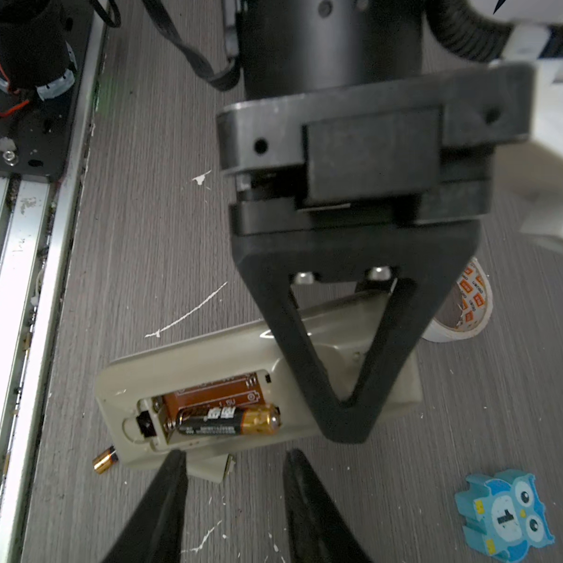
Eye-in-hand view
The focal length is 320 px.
What's the fingertip-to-target distance if the target is the tape roll?
a. 149 cm b. 32 cm c. 69 cm d. 320 cm
b. 32 cm
